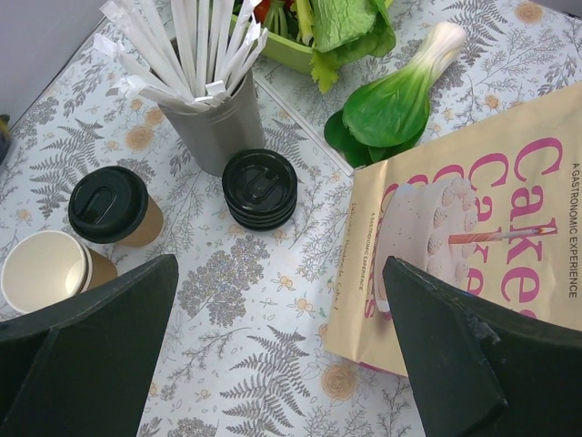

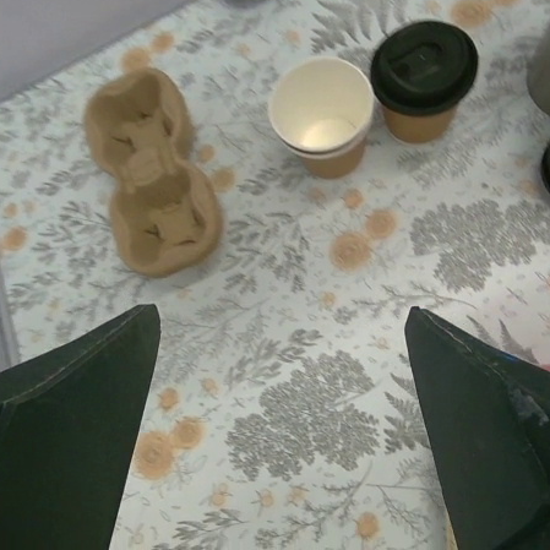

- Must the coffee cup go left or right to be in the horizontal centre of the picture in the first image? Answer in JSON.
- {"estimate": "right"}
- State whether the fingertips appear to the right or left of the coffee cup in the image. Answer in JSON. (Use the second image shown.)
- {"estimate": "left"}
